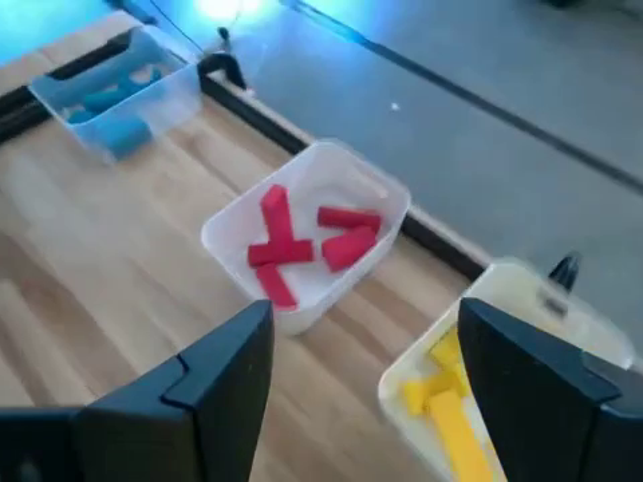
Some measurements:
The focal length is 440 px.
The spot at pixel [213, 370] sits 7.0 cm from the camera.
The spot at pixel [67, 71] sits 71.4 cm from the camera.
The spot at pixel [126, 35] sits 76.0 cm from the camera.
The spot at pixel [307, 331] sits 47.0 cm from the camera.
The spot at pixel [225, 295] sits 49.7 cm from the camera.
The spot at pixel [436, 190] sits 173.3 cm from the camera.
